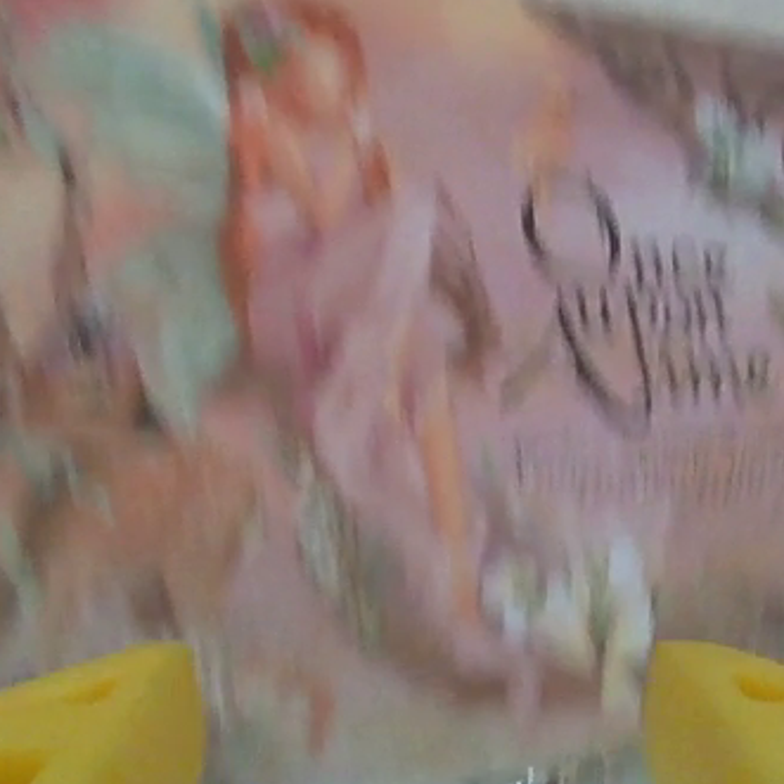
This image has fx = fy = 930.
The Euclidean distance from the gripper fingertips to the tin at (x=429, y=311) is 11 cm.
